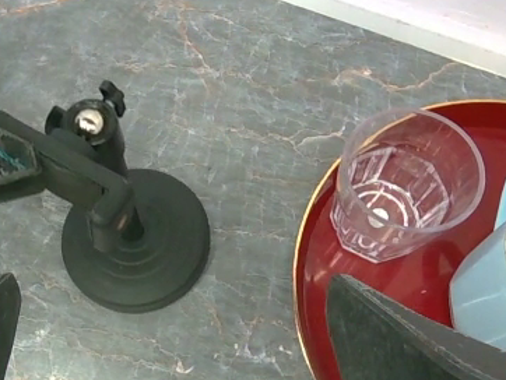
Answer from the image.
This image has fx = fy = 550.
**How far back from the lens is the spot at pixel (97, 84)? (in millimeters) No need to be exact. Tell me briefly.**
The depth of the spot at pixel (97, 84) is 467 mm.

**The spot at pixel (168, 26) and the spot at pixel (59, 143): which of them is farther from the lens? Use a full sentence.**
As for the spot at pixel (168, 26) and the spot at pixel (59, 143), the farther away is the spot at pixel (168, 26).

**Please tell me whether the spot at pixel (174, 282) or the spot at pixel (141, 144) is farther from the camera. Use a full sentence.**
Of the spot at pixel (174, 282) and the spot at pixel (141, 144), the one farther from the camera is the spot at pixel (141, 144).

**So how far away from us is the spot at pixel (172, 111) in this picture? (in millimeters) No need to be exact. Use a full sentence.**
The distance from the camera to the spot at pixel (172, 111) is 459 mm.

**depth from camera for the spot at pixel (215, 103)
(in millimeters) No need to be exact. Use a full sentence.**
Seen from the camera, the spot at pixel (215, 103) lies at a depth of 464 mm.

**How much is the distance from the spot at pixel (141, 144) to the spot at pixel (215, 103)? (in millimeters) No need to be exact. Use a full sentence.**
distance from the spot at pixel (141, 144) to the spot at pixel (215, 103) is roughly 72 mm

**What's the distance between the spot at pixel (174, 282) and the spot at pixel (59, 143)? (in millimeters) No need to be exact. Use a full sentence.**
Taking depth into account, the spot at pixel (174, 282) and the spot at pixel (59, 143) are 179 mm apart.

